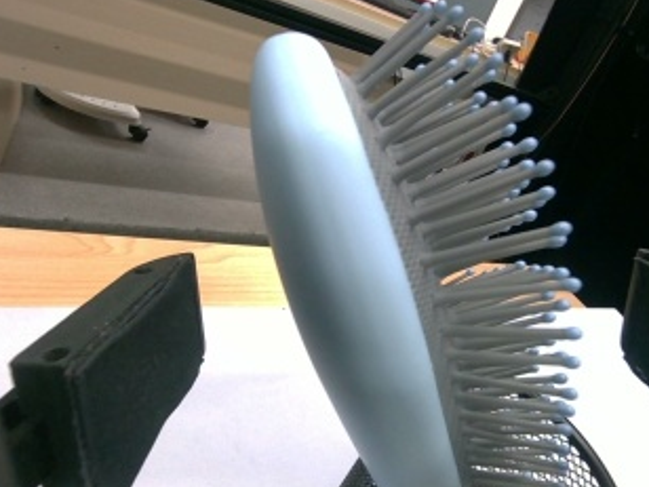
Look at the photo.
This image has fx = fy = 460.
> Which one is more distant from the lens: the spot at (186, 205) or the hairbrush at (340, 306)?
spot at (186, 205)
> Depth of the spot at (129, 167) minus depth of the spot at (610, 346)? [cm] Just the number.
116
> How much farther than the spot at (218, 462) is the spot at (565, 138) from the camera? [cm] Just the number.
102
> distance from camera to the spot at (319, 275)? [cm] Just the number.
5
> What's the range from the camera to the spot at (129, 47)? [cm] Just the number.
115
